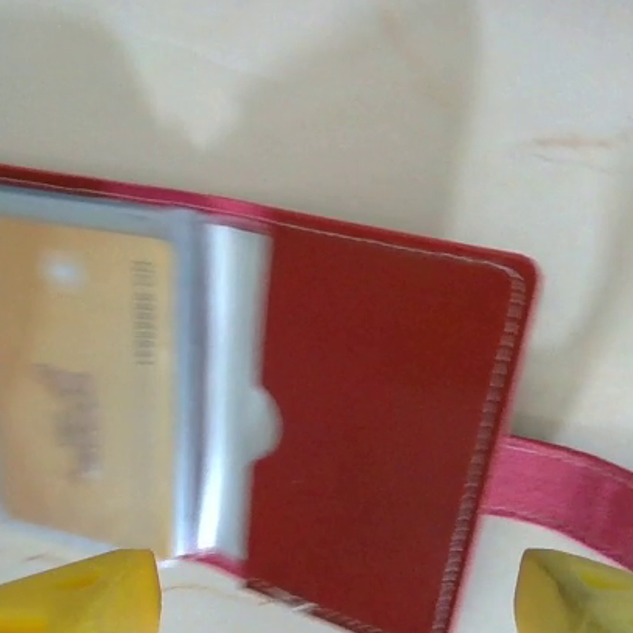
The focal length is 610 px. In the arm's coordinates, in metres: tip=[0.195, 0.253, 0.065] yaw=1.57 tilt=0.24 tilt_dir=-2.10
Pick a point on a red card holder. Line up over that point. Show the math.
Red card holder: pixel (397, 332)
Spot straight below the gripper: (383, 435)
Offset right in the picture ≈ 0.002 m
Offset up in the picture ≈ 0.024 m
Picture right, in the arm's axes = (cos(yaw), sin(yaw)) = (cos(1.57), sin(1.57)) = (0.001, 1.000)
Picture up, in the arm's axes = (-sin(yaw), cos(yaw)) = (-1.000, 0.001)
Move = offset right * picture right + offset up * picture up = 0.002 * (0.001, 1.000) + 0.024 * (-1.000, 0.001) = (-0.024, 0.002) m
Target = tip + move = (0.195, 0.253) + (-0.024, 0.002) = (0.171, 0.255) m
Length of the move = sqrt((-0.024)^2 + 0.002^2) = 0.024 m
Already lined up (within 0.02 m)? 0.024 >= 0.02, so no
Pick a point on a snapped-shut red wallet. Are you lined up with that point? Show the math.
Snapped-shut red wallet: pixel (386, 366)
Spot straight below the gripper: (383, 435)
Offset right in the picture ≈ 0.000 m
Offset up in the picture ≈ 0.016 m
Picture right, in the arm's axes = (cos(yaw), sin(yaw)) = (cos(1.57), sin(1.57)) = (0.001, 1.000)
Picture up, in the arm's axes = (-sin(yaw), cos(yaw)) = (-1.000, 0.001)
Move = offset right * picture right + offset up * picture up = 0.000 * (0.001, 1.000) + 0.016 * (-1.000, 0.001) = (-0.016, 0.000) m
Target = tip + move = (0.195, 0.253) + (-0.016, 0.000) = (0.179, 0.253) m
Length of the move = sqrt((-0.016)^2 + 0.000^2) = 0.016 m
Lined up (within 0.02 m)? 0.016 < 0.02, so yes
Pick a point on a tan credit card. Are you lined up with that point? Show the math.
Tan credit card: pixel (75, 300)
Spot straight below the gripper: (383, 435)
Offset right in the picture ≈ -0.074 m
Offset up in the picture ≈ 0.028 m
Picture right, in the arm's axes = (cos(yaw), sin(yaw)) = (cos(1.57), sin(1.57)) = (0.001, 1.000)
Picture up, in the arm's axes = (-sin(yaw), cos(yaw)) = (-1.000, 0.001)
Move = offset right * picture right + offset up * picture up = -0.074 * (0.001, 1.000) + 0.028 * (-1.000, 0.001) = (-0.028, -0.074) m
Target = tip + move = (0.195, 0.253) + (-0.028, -0.074) = (0.167, 0.179) m
Length of the move = sqrt((-0.028)^2 + (-0.074)^2) = 0.079 m
Lined up (within 0.02 m)? 0.079 >= 0.02, so no
